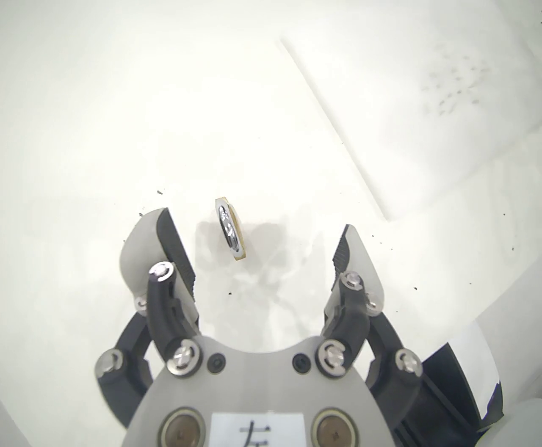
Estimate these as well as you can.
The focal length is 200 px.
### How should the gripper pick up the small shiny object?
Close the fingers gently around its sides, then lift it slowly.

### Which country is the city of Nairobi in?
Nairobi is in Kenya.

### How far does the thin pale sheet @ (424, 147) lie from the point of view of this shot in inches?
7.3

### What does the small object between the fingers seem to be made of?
Shiny metal

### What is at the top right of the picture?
A pale, flat sheet

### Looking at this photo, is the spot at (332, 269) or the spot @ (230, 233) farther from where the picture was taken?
spot at (332, 269)

